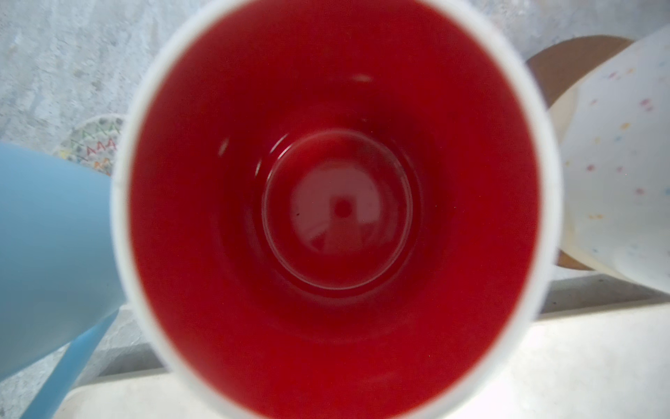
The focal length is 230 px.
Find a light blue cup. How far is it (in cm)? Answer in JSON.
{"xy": [61, 293], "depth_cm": 7.9}
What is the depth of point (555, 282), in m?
0.129
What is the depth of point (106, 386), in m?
0.143
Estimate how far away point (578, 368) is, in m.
0.127
